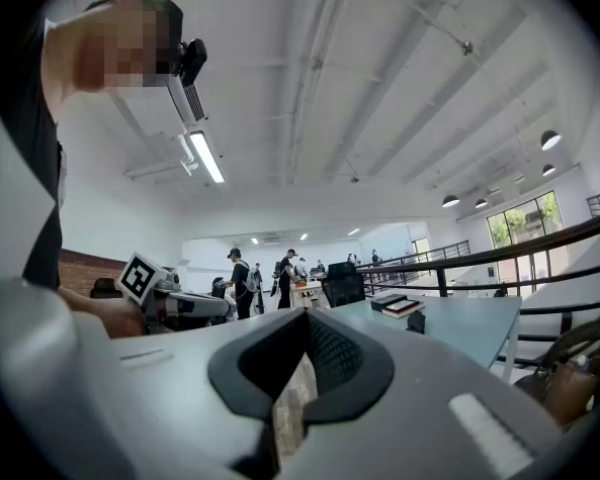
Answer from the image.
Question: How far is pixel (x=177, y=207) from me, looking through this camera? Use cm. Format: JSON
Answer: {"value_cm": 315.4}

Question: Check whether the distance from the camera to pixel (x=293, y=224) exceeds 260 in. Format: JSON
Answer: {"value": false}

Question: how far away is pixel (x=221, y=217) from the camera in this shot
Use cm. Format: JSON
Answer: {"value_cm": 353.2}

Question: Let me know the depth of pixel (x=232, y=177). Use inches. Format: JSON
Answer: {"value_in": 128.3}

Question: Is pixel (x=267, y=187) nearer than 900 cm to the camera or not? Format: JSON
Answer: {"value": true}

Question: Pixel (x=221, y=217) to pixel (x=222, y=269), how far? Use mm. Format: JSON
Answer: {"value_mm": 2096}

